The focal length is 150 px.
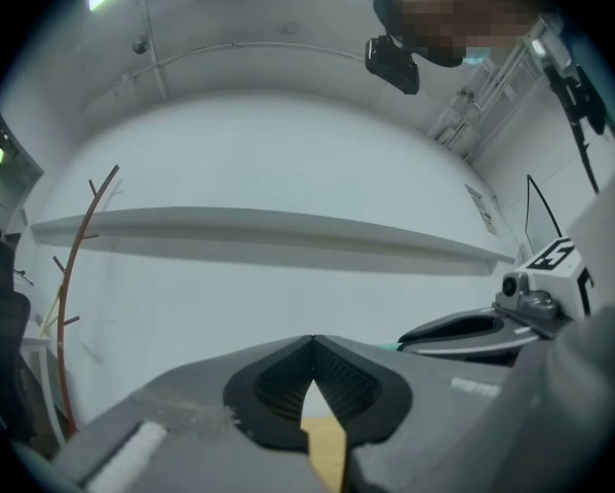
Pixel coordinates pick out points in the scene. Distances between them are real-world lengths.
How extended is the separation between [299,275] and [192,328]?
45.5 centimetres

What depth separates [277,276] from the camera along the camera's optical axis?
581 millimetres

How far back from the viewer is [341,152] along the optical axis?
0.758 meters

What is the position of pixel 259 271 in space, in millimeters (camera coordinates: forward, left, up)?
(576, 186, -96)

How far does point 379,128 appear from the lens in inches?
41.53

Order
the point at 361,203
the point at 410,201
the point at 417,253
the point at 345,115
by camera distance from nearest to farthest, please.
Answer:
the point at 361,203 < the point at 410,201 < the point at 417,253 < the point at 345,115

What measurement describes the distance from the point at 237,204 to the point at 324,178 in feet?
1.230

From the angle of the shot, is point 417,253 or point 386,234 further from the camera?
point 417,253

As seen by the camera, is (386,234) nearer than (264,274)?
No

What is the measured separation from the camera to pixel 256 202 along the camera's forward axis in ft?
1.718

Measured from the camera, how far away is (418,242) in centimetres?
71.1

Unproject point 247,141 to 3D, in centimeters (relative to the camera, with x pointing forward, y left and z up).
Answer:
(68.1, 30.0, 54.0)

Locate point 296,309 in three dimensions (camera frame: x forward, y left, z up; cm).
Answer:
(54.4, 4.2, -23.4)

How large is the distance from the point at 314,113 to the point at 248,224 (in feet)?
3.295

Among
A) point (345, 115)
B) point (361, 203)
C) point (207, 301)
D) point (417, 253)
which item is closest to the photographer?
point (207, 301)

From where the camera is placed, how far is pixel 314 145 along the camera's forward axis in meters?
0.744

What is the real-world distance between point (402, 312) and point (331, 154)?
843 mm

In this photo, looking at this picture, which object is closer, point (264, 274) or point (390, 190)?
point (264, 274)

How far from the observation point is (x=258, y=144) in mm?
678

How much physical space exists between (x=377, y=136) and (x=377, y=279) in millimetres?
1045

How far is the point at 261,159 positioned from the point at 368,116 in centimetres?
122.6

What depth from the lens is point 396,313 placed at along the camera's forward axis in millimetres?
604

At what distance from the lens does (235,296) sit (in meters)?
0.523
